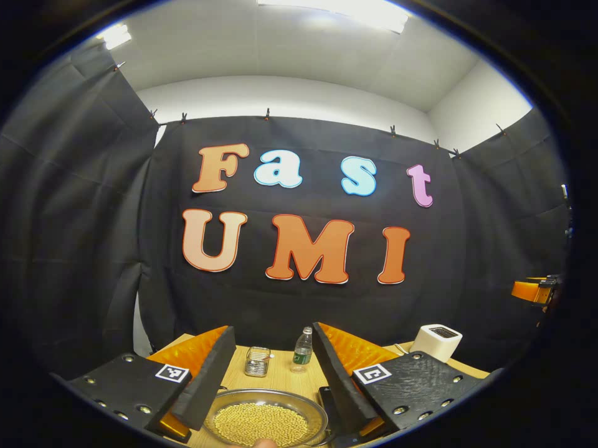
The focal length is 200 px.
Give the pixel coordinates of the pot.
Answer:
(264, 422)

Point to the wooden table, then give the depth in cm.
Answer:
[284, 373], 49.8 cm

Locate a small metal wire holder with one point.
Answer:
[257, 361]

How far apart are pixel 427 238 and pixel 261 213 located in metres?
0.853

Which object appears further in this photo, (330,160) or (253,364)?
(330,160)

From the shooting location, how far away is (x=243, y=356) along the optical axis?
580 mm

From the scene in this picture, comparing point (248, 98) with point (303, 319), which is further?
point (248, 98)

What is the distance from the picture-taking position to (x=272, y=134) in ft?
2.959

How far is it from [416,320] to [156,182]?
162.6cm

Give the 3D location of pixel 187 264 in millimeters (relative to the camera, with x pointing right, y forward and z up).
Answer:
(-502, 789, -214)

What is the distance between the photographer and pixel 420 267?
865mm

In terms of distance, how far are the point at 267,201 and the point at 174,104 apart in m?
1.329

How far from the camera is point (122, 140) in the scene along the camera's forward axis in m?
0.637

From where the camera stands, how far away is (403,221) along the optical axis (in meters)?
0.885

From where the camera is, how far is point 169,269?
78.0 centimetres

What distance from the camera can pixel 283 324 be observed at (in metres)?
0.793

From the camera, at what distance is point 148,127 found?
0.822 meters

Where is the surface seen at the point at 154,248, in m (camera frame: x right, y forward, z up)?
(-0.687, 0.764, -0.134)

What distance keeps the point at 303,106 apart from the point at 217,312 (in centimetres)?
154.2

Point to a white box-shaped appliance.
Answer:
(436, 341)

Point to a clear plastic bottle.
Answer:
(302, 350)

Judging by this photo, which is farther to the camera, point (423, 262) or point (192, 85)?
point (192, 85)
